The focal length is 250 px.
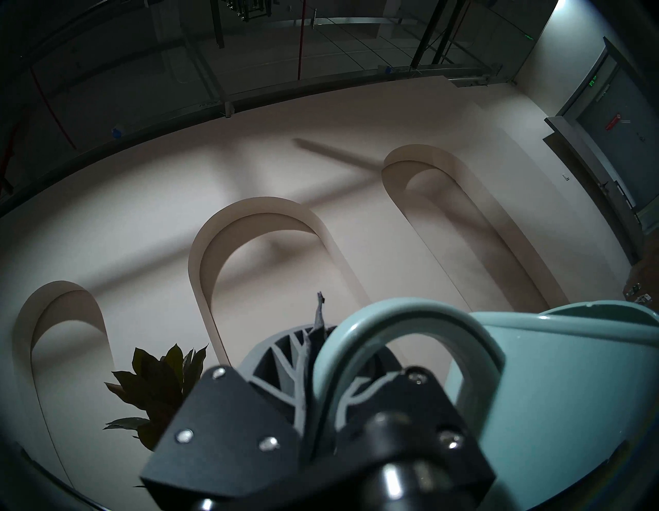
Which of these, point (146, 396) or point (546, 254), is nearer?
point (146, 396)

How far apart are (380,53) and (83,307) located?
4693 millimetres

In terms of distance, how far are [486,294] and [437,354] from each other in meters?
0.693

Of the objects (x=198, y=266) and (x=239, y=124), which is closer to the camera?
(x=198, y=266)

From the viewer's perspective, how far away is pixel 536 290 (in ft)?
5.618

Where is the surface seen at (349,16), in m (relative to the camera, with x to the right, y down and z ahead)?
(0.372, -3.645, 3.262)

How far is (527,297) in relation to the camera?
5.507 ft

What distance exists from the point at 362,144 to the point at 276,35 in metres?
2.543

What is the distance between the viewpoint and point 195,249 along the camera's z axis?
4.571 feet

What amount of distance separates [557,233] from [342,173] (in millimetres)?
1792

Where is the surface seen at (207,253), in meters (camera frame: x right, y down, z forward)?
(-0.744, -0.003, 1.539)

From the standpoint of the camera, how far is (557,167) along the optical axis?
8.469 ft

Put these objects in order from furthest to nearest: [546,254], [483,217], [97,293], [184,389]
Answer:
[483,217]
[546,254]
[97,293]
[184,389]

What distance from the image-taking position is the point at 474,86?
121.50 inches

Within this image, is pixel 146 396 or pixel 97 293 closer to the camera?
pixel 146 396

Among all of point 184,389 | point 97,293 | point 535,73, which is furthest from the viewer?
point 535,73

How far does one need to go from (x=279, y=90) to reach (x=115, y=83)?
7.154 feet

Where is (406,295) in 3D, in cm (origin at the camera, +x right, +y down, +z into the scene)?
(44.9, 23.0, 137.0)

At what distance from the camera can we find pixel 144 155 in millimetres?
1579

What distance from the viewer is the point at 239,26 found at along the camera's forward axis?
264.8 centimetres

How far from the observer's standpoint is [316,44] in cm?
325.7

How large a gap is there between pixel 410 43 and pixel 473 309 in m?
4.600

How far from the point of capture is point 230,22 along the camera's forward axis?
100.33 inches
